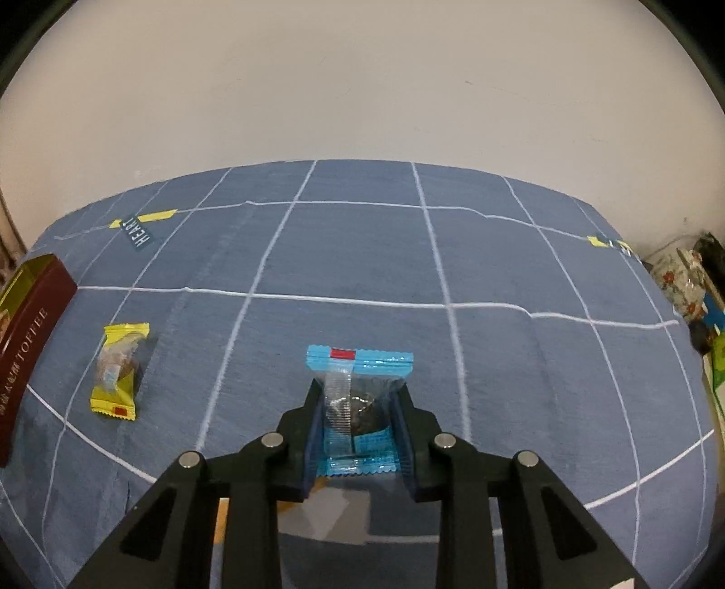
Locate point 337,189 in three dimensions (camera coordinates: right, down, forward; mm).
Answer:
(-20, -128, 269)

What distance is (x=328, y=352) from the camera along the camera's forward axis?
11.2 centimetres

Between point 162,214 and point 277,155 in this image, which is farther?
point 277,155

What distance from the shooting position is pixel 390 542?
8.4cm

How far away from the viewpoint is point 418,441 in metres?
0.077

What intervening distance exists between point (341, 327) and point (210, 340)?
0.259 ft

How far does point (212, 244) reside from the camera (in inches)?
8.36

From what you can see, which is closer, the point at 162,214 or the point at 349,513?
the point at 349,513

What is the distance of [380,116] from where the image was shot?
28.1cm

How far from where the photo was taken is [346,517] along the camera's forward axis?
92mm

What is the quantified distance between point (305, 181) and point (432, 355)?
24.3 centimetres

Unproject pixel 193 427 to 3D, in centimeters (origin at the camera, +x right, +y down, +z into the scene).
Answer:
(-8.3, 5.8, 11.4)

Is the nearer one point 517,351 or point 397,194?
point 517,351

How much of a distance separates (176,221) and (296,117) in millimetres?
197

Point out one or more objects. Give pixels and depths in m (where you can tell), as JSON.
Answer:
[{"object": "blue snack packet", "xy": [358, 399], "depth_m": 0.103}, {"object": "yellow packet", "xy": [119, 369]}]

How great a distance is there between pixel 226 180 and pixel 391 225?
23.9cm

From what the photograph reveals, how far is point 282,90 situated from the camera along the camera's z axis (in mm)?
258

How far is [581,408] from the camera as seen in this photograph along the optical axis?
0.115 metres
